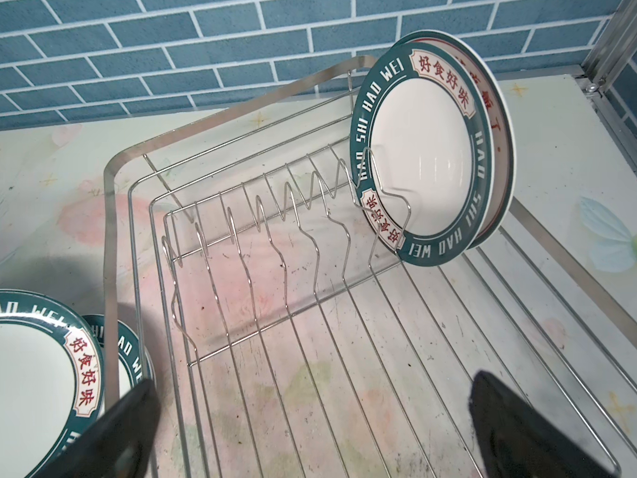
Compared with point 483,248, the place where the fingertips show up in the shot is lower.
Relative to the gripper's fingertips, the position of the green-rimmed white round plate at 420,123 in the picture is higher.
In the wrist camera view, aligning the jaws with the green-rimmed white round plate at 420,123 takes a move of 0.101 meters right and 0.026 meters up.
